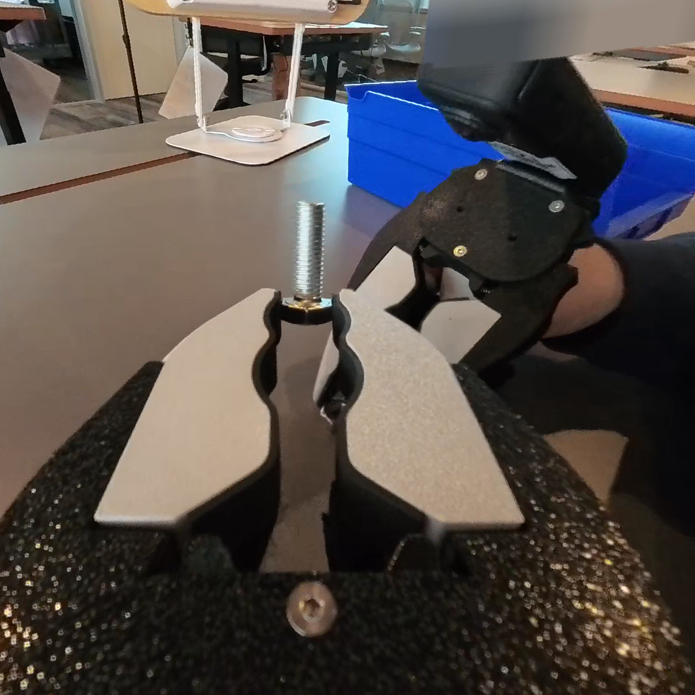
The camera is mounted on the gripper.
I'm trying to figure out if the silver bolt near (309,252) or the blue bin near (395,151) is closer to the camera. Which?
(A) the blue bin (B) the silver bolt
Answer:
(B) the silver bolt
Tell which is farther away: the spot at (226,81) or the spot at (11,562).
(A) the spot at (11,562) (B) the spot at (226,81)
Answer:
(B) the spot at (226,81)
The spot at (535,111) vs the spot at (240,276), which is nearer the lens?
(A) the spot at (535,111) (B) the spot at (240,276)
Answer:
(A) the spot at (535,111)
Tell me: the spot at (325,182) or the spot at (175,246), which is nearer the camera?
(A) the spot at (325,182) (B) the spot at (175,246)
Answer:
(B) the spot at (175,246)
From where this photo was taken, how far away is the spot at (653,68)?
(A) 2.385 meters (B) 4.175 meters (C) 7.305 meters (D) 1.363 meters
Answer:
(A) 2.385 meters
